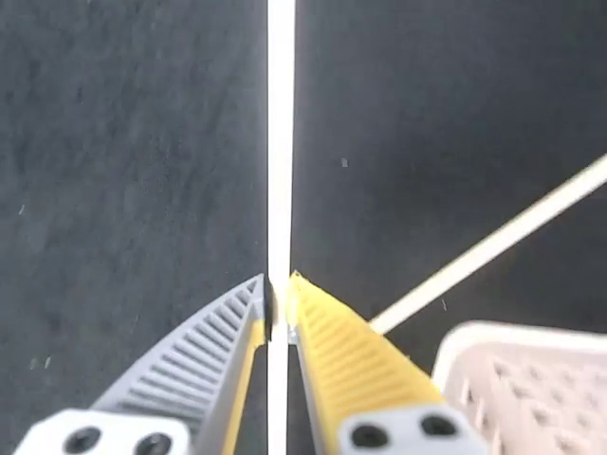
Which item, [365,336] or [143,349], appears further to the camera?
[143,349]

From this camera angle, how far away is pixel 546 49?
183 millimetres

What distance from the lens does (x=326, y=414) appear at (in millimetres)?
85

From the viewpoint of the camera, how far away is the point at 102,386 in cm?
22.6

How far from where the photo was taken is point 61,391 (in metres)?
0.225

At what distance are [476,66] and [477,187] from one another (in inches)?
2.09

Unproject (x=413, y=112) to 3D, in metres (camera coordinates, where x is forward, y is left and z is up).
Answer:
(0.189, -0.052, 0.048)

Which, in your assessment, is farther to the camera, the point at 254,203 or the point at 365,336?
the point at 254,203

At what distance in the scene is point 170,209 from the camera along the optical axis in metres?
0.198

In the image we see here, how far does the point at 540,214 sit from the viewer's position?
20.7cm

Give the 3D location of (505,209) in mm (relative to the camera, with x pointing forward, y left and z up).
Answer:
(205, -101, 6)

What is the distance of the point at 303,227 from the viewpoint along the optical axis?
0.203 metres

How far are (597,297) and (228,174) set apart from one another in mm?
197

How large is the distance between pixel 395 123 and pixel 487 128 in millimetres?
42

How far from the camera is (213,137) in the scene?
7.43 inches

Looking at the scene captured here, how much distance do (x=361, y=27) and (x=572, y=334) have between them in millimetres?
190

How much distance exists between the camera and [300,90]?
0.605 ft

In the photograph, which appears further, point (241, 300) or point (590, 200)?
point (590, 200)

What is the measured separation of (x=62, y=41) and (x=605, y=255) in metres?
0.267

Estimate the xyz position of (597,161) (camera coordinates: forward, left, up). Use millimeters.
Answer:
(199, -141, 28)

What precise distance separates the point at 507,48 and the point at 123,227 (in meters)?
0.185
